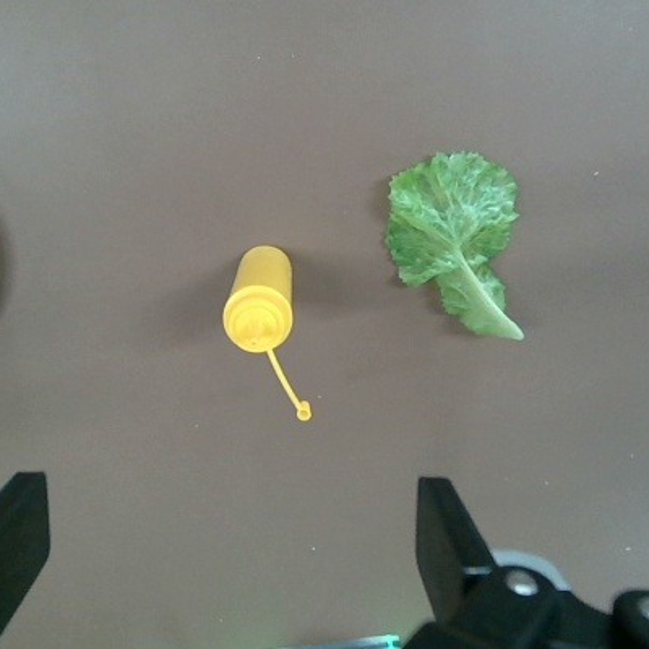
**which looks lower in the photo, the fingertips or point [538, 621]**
point [538, 621]

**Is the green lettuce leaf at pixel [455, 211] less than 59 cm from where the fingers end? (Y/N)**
Y

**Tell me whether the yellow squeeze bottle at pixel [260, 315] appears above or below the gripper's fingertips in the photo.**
above

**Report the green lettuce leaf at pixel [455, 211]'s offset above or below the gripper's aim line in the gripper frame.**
up 6.0 cm

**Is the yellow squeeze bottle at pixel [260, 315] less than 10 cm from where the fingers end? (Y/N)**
N

